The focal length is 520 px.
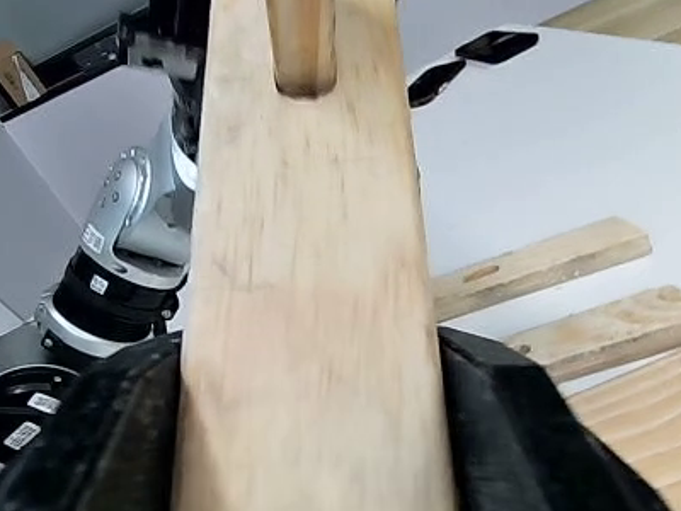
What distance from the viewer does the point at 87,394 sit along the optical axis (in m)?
0.067

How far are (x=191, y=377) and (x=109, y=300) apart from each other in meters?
0.242

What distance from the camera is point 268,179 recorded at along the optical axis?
0.334ft

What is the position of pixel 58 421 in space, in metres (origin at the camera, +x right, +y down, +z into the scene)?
(-0.036, 0.021, 0.061)

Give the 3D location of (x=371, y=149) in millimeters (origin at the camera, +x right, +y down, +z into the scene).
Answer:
(6, -20, 105)

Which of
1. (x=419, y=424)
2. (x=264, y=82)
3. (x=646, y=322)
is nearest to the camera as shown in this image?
(x=419, y=424)

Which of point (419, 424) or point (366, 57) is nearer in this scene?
point (419, 424)

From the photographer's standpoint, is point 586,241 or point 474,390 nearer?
point 474,390

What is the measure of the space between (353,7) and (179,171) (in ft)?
0.507

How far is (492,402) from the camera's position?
0.223ft

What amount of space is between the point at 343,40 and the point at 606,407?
0.229 metres

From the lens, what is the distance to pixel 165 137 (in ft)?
0.843

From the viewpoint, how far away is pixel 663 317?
30.5 cm

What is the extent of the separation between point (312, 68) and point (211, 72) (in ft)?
0.076

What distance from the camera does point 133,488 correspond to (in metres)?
0.061

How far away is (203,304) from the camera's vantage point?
89 millimetres

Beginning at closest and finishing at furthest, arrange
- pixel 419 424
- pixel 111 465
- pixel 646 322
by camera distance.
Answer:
pixel 111 465
pixel 419 424
pixel 646 322

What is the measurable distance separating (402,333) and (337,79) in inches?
2.23

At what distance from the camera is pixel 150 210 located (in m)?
0.267

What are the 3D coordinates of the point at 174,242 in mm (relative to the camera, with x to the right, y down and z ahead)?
(-90, -7, 277)

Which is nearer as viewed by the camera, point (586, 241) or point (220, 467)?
point (220, 467)

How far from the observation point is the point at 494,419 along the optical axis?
67 millimetres
